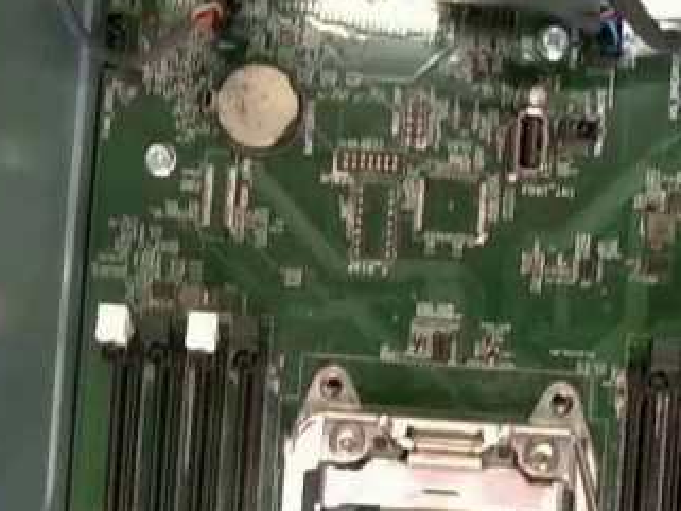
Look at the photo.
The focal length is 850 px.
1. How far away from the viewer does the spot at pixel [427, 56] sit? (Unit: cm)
approximately 20.7 centimetres
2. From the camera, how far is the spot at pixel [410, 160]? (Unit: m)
approximately 0.206 metres
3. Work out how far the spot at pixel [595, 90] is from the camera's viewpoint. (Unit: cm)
approximately 20.4 centimetres
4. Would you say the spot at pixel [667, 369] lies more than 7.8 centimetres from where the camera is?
yep
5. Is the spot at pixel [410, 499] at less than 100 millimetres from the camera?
nope
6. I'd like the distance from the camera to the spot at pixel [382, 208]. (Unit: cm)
approximately 20.6 centimetres
